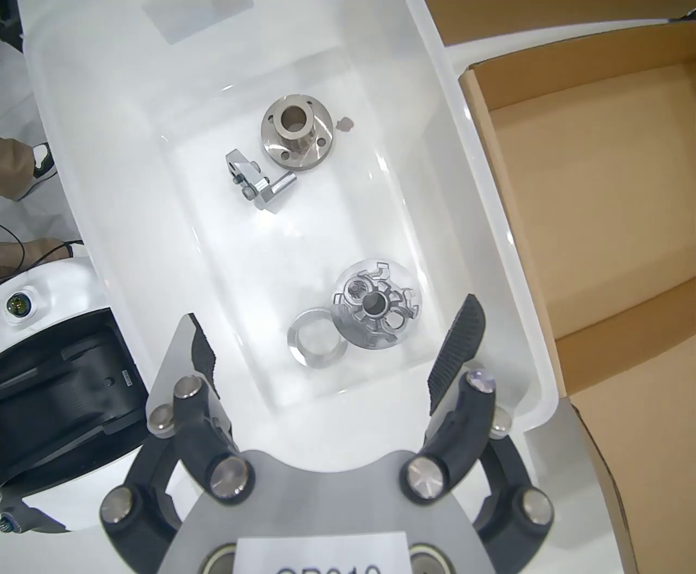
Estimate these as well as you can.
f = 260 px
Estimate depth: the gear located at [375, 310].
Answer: approx. 6.7 inches
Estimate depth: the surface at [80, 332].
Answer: approx. 20.9 inches
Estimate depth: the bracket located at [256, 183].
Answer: approx. 7.7 inches
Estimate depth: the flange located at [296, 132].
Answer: approx. 7.6 inches
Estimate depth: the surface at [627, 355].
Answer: approx. 6.5 inches
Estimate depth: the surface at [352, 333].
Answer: approx. 6.9 inches
